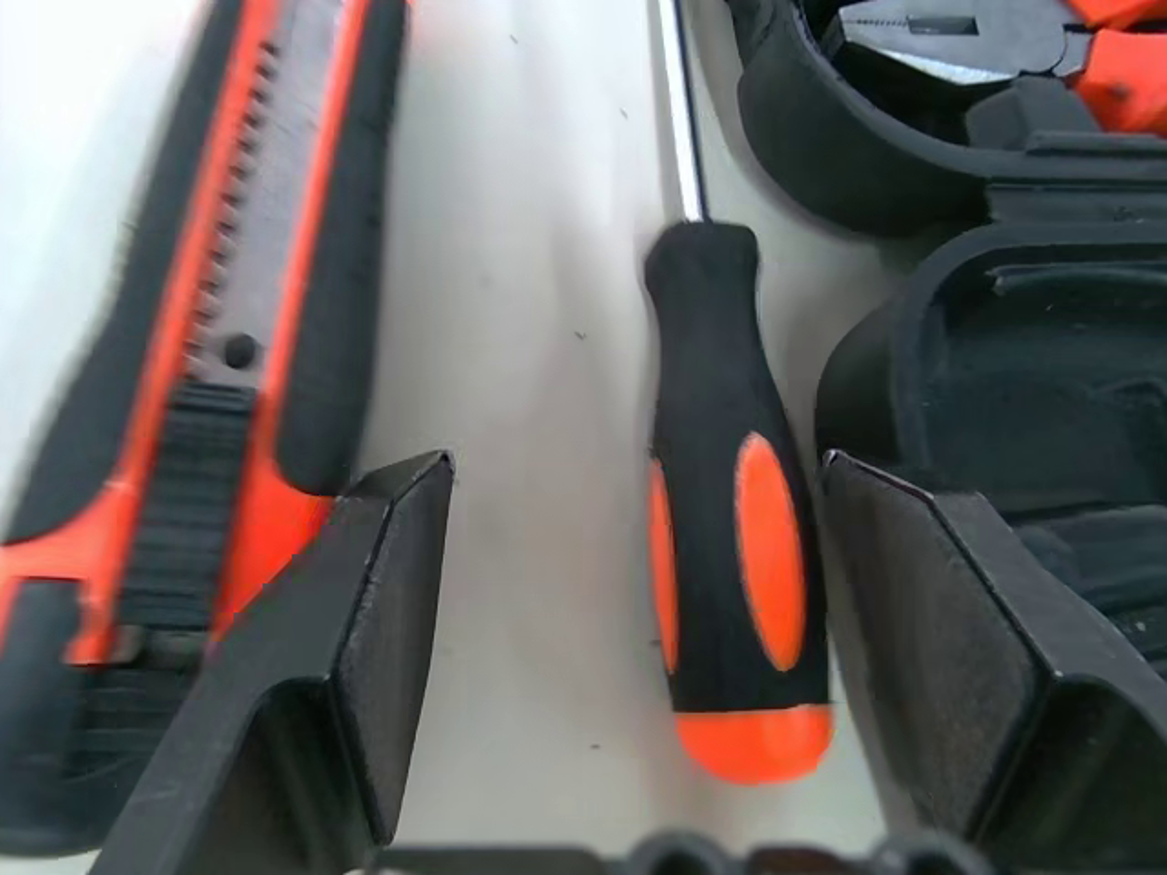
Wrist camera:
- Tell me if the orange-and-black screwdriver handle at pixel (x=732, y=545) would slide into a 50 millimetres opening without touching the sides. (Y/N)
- Y
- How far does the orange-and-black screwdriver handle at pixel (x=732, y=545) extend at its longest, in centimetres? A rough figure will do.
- approximately 9 centimetres
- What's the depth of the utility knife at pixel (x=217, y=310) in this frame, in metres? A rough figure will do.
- approximately 0.10 metres
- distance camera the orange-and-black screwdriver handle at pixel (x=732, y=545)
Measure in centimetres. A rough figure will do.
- approximately 10 centimetres
